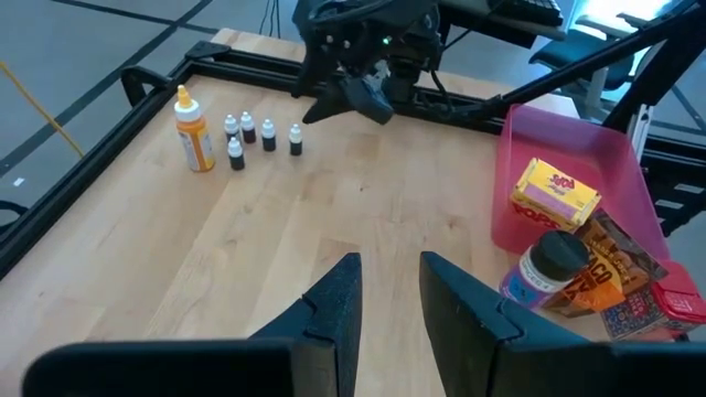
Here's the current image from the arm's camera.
From the image, the width of the orange bottle located at 192,130 is estimated at 3.3 centimetres.
